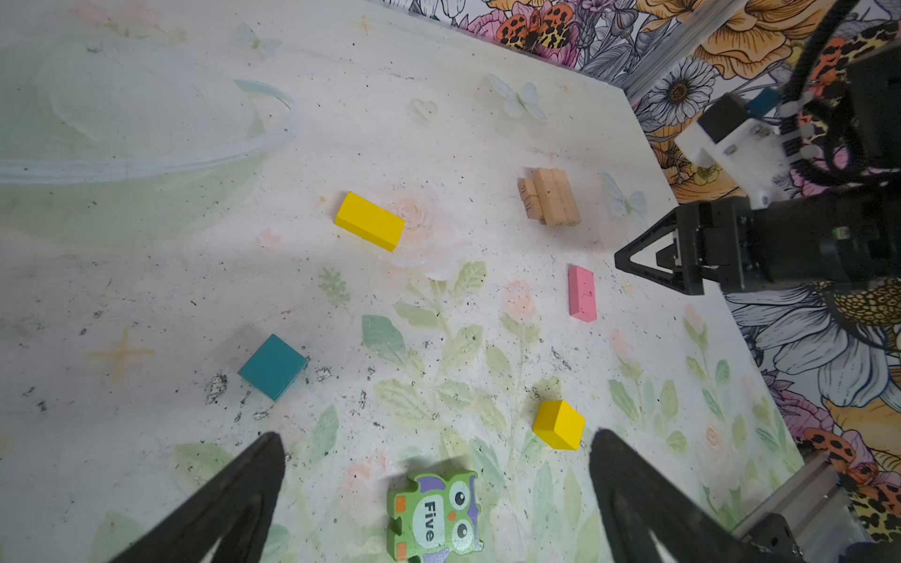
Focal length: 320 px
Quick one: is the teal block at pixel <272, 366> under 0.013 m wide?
no
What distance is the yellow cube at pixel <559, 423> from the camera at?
Its depth is about 28.9 cm.
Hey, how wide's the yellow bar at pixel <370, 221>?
Around 3.3 cm, I'd say.
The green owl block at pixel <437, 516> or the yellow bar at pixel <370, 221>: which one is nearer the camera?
The green owl block is closest.
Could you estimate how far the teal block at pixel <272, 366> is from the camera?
21.2 cm or so.
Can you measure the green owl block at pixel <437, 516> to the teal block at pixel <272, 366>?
Roughly 15.5 cm in a straight line.
